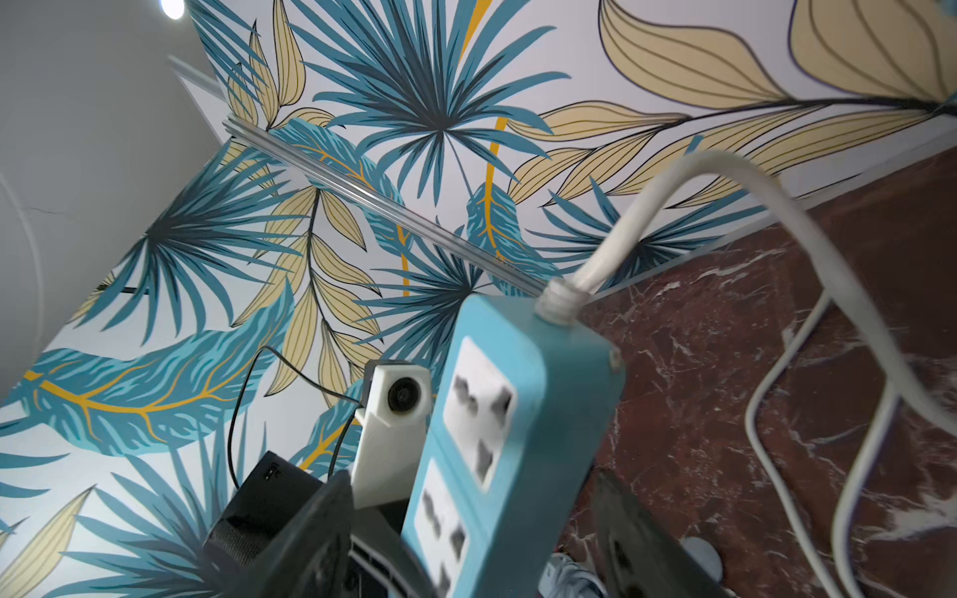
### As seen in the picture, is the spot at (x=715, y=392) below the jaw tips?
No.

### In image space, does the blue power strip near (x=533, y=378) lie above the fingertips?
Yes.

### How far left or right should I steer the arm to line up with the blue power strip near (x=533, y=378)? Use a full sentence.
The sideways correction needed to align the end effector with the blue power strip near (x=533, y=378) is 0.6 in to the right.

